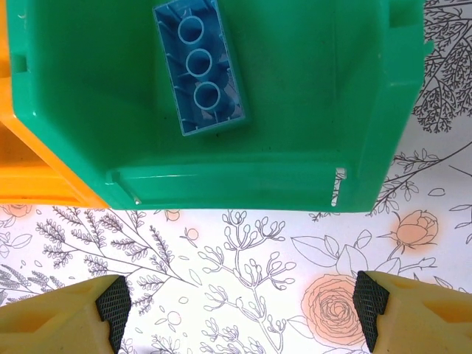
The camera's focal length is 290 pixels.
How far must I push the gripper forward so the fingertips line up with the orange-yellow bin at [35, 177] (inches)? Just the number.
2.3

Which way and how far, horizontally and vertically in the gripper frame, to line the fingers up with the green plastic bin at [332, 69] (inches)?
right: 1.8, up: 2.4

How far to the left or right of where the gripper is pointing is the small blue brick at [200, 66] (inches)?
left: 0.7

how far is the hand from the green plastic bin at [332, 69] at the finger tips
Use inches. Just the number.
4.4

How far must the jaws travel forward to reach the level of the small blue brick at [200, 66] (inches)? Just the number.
3.1

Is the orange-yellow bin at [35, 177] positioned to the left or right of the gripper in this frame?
left

